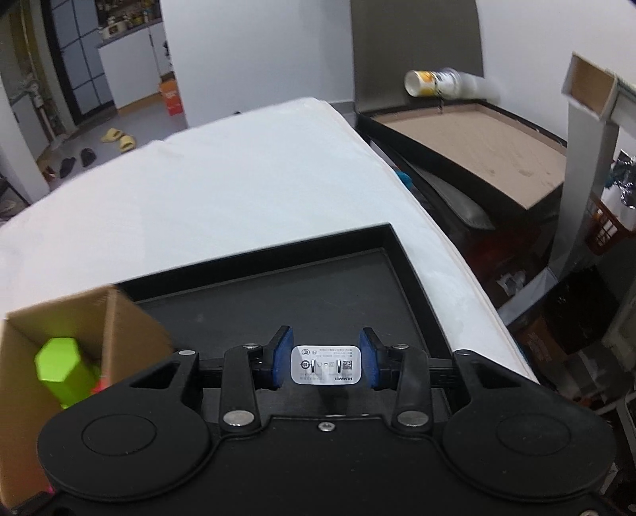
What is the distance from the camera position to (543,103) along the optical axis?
0.516 meters

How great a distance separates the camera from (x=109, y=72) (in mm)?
1619

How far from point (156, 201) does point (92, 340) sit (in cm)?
25.9

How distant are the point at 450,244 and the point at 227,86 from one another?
145.2cm

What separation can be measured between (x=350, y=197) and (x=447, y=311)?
0.617 feet

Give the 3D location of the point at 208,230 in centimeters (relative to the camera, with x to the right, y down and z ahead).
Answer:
(-14.6, -4.4, 34.2)

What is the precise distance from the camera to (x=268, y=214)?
0.354 m

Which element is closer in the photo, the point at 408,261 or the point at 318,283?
the point at 408,261

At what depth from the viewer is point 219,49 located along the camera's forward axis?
1085 millimetres

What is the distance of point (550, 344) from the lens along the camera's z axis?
0.503 m

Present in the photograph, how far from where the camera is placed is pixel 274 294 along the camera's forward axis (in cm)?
27.9

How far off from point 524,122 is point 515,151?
0.183 m

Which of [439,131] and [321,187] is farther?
[439,131]

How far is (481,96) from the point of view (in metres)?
0.633

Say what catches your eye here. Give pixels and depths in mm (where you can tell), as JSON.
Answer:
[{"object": "tray", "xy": [318, 286], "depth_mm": 283}, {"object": "red basket", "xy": [604, 226]}, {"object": "white Huawei charger", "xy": [326, 364], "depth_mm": 128}, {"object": "box", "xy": [119, 322], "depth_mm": 159}]

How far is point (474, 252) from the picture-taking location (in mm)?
441

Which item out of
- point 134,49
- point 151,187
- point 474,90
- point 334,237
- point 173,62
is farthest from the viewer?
point 134,49

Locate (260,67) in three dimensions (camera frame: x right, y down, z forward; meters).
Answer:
(-0.339, -1.001, 1.233)
